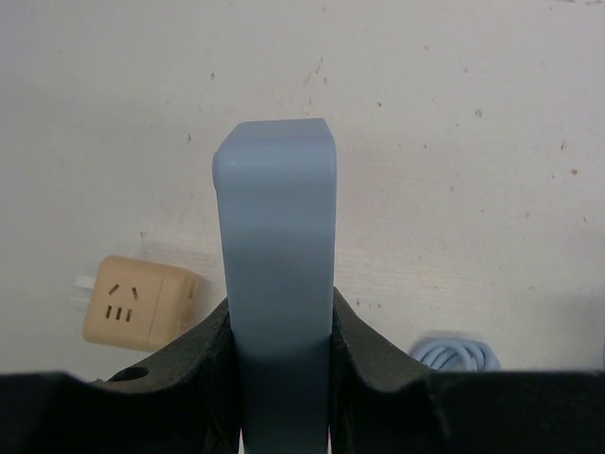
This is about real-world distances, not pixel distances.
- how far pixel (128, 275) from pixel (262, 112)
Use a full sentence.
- Pixel (128, 275) and pixel (262, 112) sit about 179 millimetres from each other.
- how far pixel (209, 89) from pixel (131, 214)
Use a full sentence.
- Pixel (209, 89) and pixel (131, 214) sit about 128 millimetres from each other.
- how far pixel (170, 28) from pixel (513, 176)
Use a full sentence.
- Pixel (170, 28) and pixel (513, 176) sit about 344 millimetres from each other.
